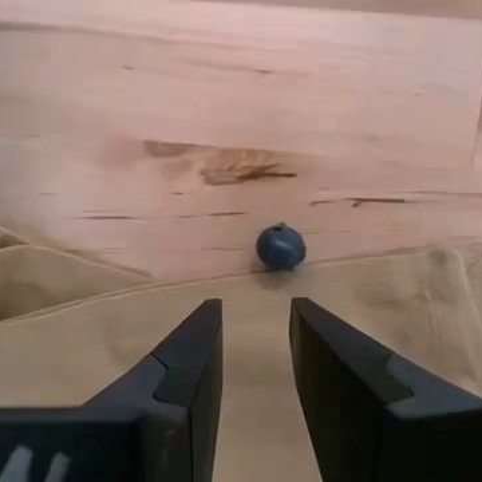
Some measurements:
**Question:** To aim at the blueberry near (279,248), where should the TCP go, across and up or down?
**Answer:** Right by 0.8 centimetres, up by 0.6 centimetres.

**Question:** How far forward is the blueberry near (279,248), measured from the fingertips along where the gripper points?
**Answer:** 3.2 centimetres.

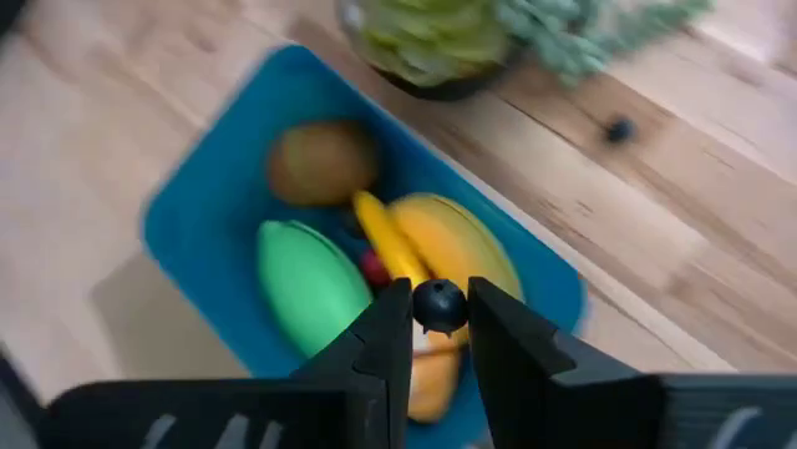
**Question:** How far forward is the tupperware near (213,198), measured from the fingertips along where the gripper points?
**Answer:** 11.6 centimetres.

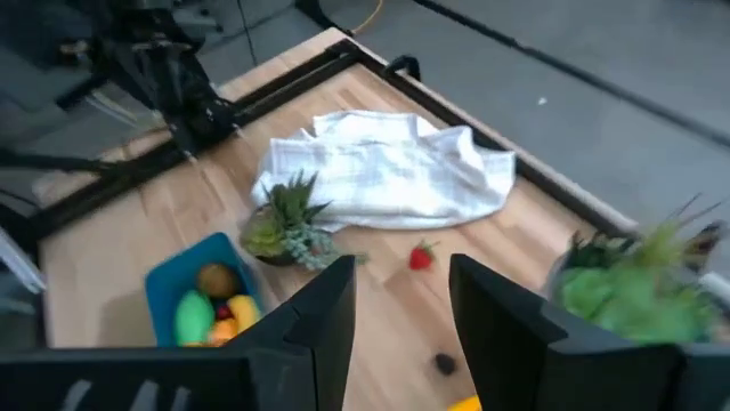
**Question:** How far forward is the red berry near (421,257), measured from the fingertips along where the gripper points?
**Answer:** 35.4 centimetres.

